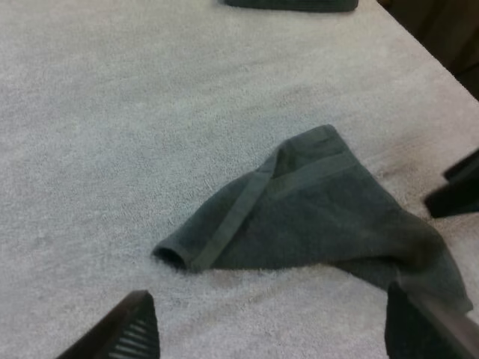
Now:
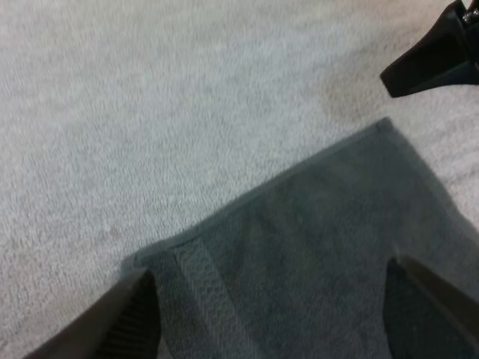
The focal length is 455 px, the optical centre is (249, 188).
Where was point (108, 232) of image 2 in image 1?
[42, 239]
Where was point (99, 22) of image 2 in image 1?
[44, 89]
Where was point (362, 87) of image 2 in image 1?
[256, 131]
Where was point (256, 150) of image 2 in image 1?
[169, 177]
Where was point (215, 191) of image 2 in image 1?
[134, 207]
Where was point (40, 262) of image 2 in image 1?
out of view
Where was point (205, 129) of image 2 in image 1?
[127, 162]
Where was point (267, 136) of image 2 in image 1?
[179, 167]
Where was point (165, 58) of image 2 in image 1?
[96, 113]
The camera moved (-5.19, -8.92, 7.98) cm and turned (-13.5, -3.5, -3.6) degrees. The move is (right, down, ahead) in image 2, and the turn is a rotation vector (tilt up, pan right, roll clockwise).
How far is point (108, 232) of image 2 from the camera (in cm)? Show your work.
In image 1: (42, 239)
Lens distortion: small
Without the rotation = (42, 239) rotated by (13.5, 3.5, 3.6) degrees = (75, 119)
Parallax in y = 119 - 232 = -113 px
Pixels from centre = 119 - 188 = -69 px
Depth = (focal length * move down - pixels from centre * move ahead) / parallax = (455 * (-8.92) - (-69) * 7.98) / (-113) = (-4058.6 - (-550.62)) / (-113) = -3507.98 / (-113) = 31.0 cm
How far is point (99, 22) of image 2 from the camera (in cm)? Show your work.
In image 1: (44, 89)
Lens distortion: small
Without the rotation = (44, 89) rotated by (13.5, 3.5, 3.6) degrees = (71, -40)
Parallax in y = -40 - 22 = -62 px
Pixels from centre = -40 - 188 = -228 px
Depth = (focal length * move down - pixels from centre * move ahead) / parallax = (455 * (-8.92) - (-228) * 7.98) / (-62) = (-4058.6 - (-1819.44)) / (-62) = -2239.16 / (-62) = 36.1 cm
